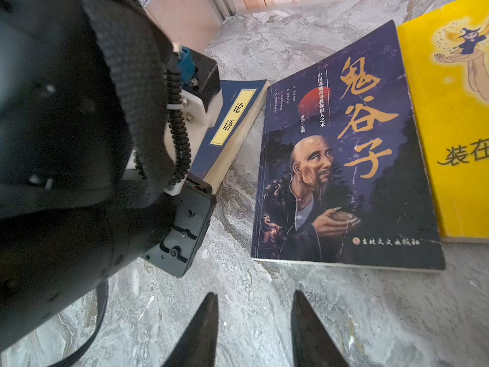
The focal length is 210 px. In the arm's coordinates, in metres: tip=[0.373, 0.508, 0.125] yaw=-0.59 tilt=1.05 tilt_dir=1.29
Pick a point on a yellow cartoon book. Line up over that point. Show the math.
Yellow cartoon book: pixel (487, 52)
Where the gripper would land: (312, 307)
Gap right in the picture ~ 0.166 m
Gap up in the picture ~ 0.169 m
Picture right, in the arm's axes = (cos(yaw), sin(yaw)) = (cos(-0.59), sin(-0.59)) = (0.831, -0.556)
Picture up, in the arm's axes = (-sin(yaw), cos(yaw)) = (0.556, 0.831)
Move = gap right * picture right + gap up * picture up = 0.166 * (0.831, -0.556) + 0.169 * (0.556, 0.831) = (0.232, 0.048) m
New position = tip + move = (0.373, 0.508) + (0.232, 0.048) = (0.605, 0.556) m
Distance to move = sqrt(0.232**2 + 0.048**2) = 0.237 m
Lined up before the move (within 0.02 m)? 0.237 >= 0.02, so no
